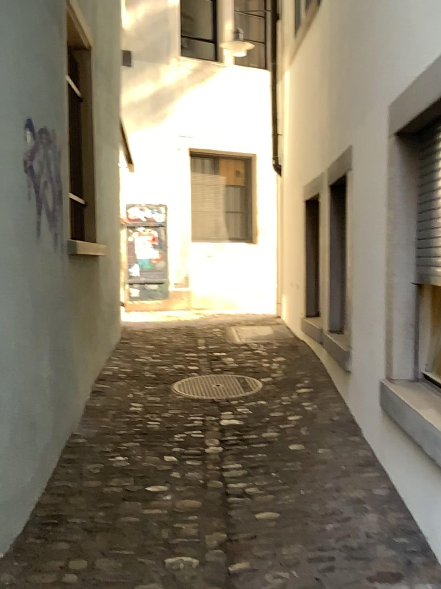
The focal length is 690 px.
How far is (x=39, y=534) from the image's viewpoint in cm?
280

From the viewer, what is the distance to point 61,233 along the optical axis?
4113mm

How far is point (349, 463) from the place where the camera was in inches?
138

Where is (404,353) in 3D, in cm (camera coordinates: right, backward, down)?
(88, -326, 28)

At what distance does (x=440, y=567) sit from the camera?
2.42 metres

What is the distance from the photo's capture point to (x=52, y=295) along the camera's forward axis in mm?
3794

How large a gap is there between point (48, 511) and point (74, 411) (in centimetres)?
143

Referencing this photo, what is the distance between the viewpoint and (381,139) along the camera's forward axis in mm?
3321

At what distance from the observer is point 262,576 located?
2.47 metres

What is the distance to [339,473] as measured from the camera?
11.1 feet

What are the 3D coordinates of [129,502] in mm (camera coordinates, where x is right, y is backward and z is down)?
(-410, -3122, 939)

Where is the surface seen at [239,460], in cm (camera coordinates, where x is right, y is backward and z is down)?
(10, -364, 88)

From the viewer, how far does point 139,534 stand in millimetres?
2815

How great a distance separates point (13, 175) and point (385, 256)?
1.75 meters

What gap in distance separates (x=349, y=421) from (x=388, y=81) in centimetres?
206
